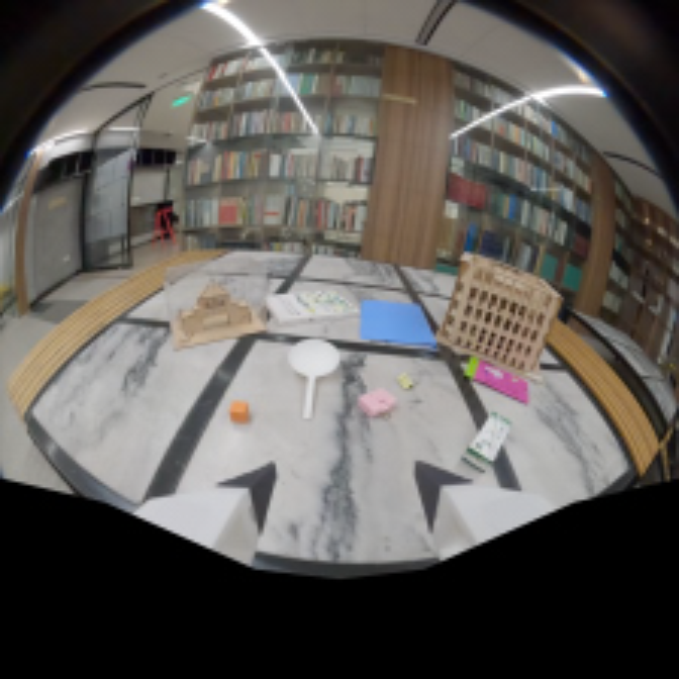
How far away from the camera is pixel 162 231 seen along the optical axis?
4.282 m

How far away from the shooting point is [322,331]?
782 mm

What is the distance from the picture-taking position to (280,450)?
40.6cm

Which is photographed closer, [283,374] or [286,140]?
[283,374]

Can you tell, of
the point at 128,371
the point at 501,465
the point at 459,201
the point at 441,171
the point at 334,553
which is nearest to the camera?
the point at 334,553

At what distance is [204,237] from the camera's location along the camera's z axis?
2450 mm

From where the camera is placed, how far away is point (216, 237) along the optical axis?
2455mm

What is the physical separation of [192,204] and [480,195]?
2946 millimetres

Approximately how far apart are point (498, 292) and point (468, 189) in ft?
6.813

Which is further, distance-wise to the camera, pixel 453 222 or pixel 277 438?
pixel 453 222

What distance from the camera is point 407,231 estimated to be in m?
2.171

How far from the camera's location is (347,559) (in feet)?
0.825

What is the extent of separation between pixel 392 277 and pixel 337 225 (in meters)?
1.170

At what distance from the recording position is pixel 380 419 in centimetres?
49.4

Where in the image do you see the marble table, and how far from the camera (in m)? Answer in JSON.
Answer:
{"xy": [137, 386], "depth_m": 0.468}

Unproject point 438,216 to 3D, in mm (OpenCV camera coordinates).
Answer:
(883, -1121, 2077)

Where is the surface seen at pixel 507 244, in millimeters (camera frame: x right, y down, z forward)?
(1794, -1041, 2269)

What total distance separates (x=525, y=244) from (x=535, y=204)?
19.59 inches
